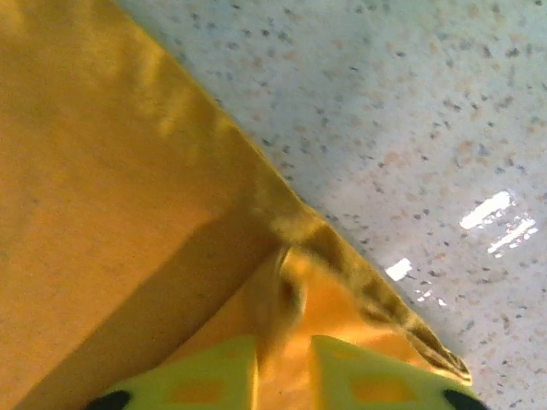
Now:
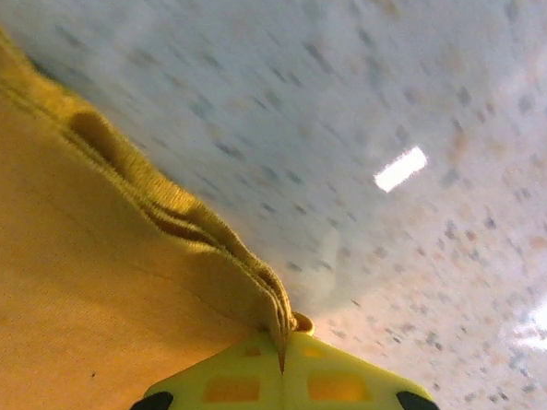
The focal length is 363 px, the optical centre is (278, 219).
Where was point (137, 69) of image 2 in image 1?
[535, 374]
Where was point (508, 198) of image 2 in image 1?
out of view
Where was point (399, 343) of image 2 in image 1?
out of view
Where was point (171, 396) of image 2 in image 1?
on the gripper
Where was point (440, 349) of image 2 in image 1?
out of view
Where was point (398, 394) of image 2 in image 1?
on the gripper
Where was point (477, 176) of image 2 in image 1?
out of view
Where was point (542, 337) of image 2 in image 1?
out of view
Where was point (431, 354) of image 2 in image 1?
out of view
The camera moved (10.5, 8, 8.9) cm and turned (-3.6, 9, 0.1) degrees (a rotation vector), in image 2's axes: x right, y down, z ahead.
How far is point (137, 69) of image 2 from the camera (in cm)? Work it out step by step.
Same point in image 1: (535, 374)
Lens distortion: small
Corrected for the turn = (535, 374) rotated by (3.6, -9, -0.1) degrees = (453, 335)
Parallax in x = 453 - 137 = 316 px
Pixels from centre = 453 - 278 = 175 px
Depth = (focal length * move right - pixels from centre * move ahead) / parallax = (363 * 10.5 - 175 * 8.9) / 316 = (3811.5 - 1557.5) / 316 = 2254 / 316 = 7.1 cm
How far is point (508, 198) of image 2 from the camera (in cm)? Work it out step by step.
Same point in image 1: out of view, so can't triangulate
Depth by eye: about 8.6 cm
